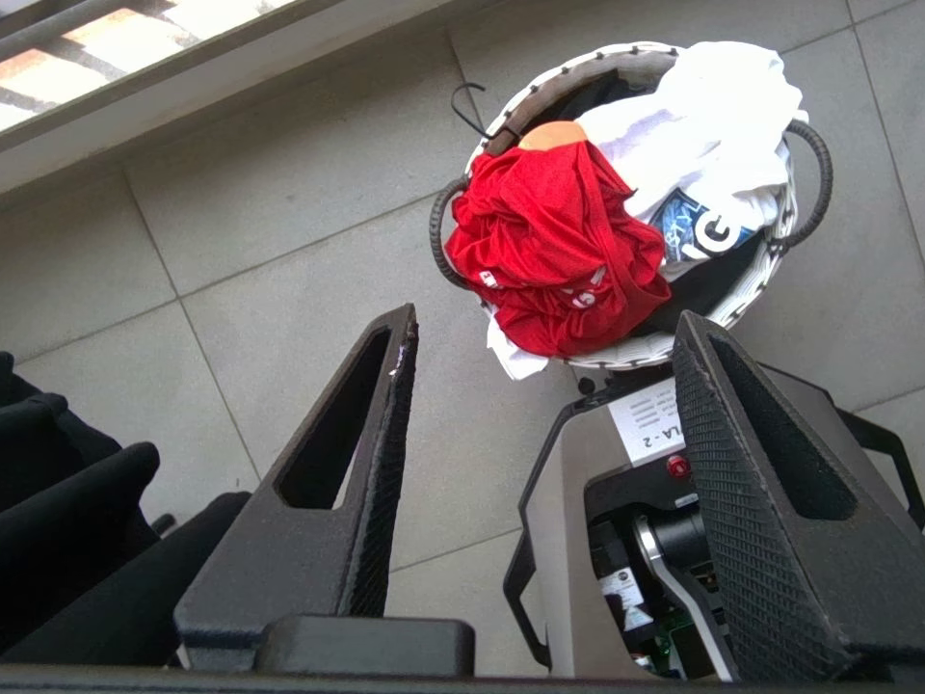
**Question:** If a marble started at the white cloth @ [689, 136] and rolled straight toward the left edge of the photo, would it cross the photo's centre line?
**Answer:** Yes

**Question:** Suppose the picture is shown in a mirror. Does the white cloth @ [689, 136] then appear on the left?
**Answer:** Yes

